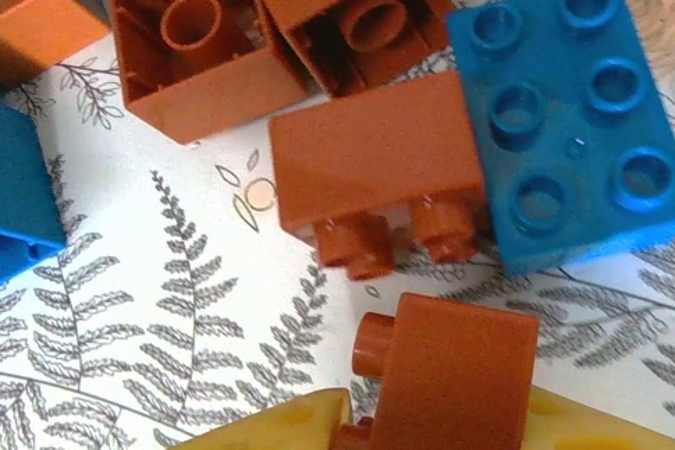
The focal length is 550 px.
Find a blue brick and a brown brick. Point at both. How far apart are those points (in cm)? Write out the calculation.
Blue brick: pixel (572, 120), depth ≈ 8.9 cm
Brown brick: pixel (448, 411), depth ≈ 7.0 cm
Offset across the image ≈ 4.6 cm
Depth offset = 8.9 − 7.0 = 1.9 cm
Distance = √(offset across the image² + depth offset²) = √(4.6² + 1.9²) = 5.0 cm
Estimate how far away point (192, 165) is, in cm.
12.5
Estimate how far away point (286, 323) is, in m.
0.111
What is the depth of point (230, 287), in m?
0.115
